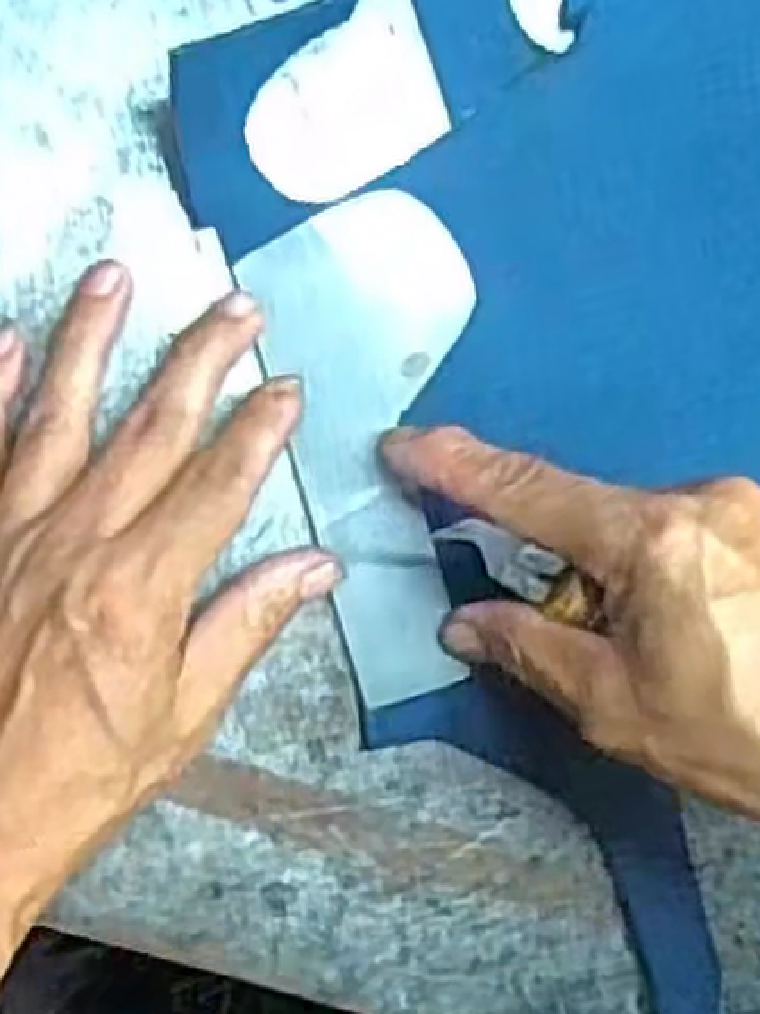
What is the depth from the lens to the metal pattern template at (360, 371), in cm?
39.4
